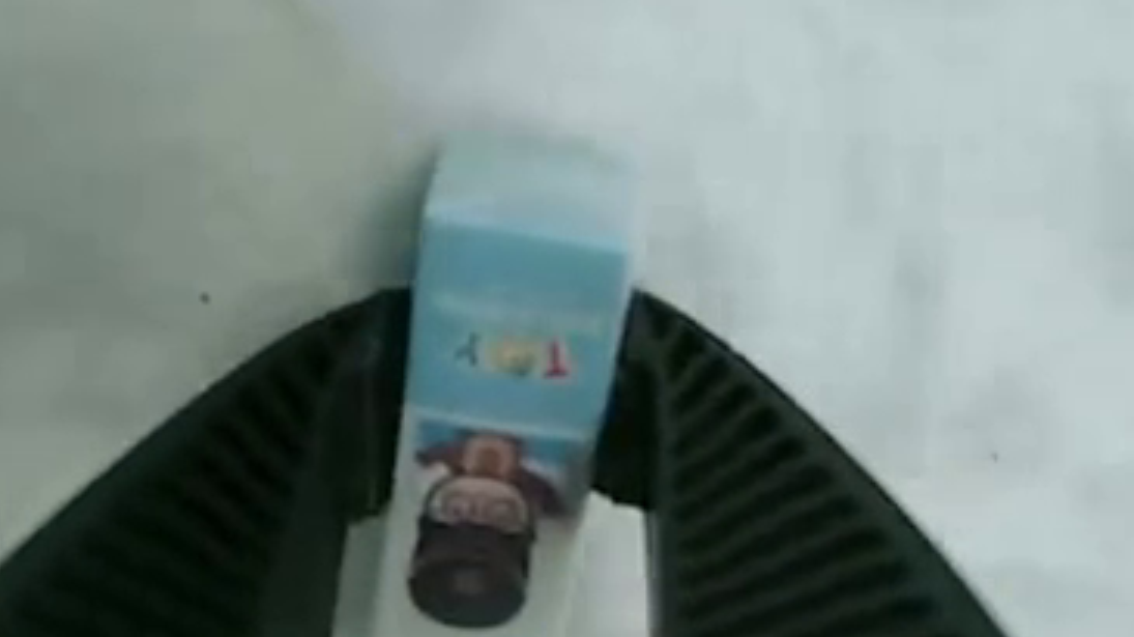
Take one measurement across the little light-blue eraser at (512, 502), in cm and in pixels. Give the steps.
Real span ≈ 1.7 cm
Edge pixels: (397, 487), (579, 512)
Span in the image = √((579 - 397)² + (512 - 487)²) = 184 px
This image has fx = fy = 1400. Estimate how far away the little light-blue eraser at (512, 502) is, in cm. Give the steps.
Distance from the camera = focal length · real span / span in the image = 1400 · 1.7 / 184 = 12.9 cm
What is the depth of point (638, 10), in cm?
13.5
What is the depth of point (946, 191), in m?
0.140
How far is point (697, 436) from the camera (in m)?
0.112
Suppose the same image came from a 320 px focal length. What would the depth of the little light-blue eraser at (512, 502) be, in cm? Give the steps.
Distance from the camera = focal length · real span / span in the image = 320 · 1.7 / 184 = 3.0 cm
